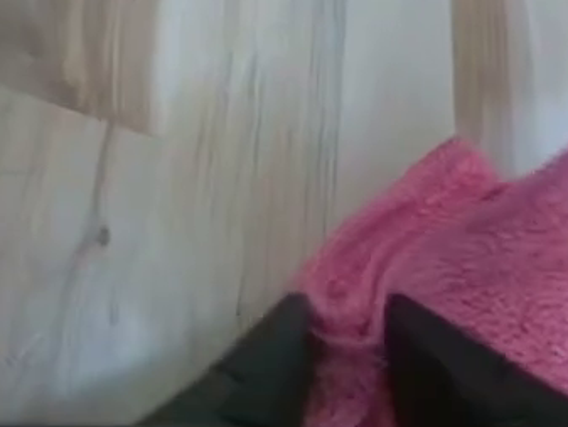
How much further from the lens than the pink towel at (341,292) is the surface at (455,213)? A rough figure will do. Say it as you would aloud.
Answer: Twenty-three millimetres
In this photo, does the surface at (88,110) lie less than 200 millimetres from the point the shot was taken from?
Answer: Yes
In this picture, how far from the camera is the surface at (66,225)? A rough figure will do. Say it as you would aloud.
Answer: Ninety-four millimetres
